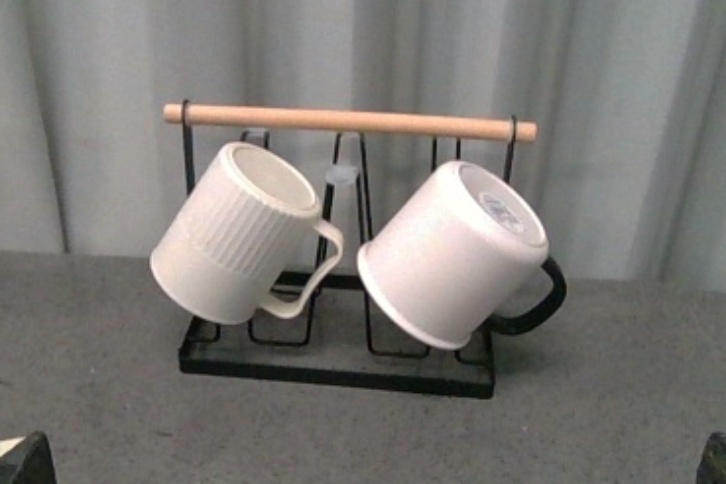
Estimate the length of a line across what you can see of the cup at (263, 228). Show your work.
Actual size ≈ 11.4 cm
Endpoints: (202, 318), (300, 175)
Size in the image = √((300 − 202)² + (318 − 175)²) = 173 px
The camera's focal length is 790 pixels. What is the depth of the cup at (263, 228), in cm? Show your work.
Distance from the camera = focal length × actual size / size in the image = 790 × 11.4 / 173 = 52.1 cm
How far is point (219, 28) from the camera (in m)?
0.616
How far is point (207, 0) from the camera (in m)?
0.601
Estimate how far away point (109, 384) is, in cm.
55.6
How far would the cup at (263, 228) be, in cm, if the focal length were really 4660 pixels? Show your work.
Distance from the camera = focal length × actual size / size in the image = 4660 × 11.4 / 173 = 307.1 cm
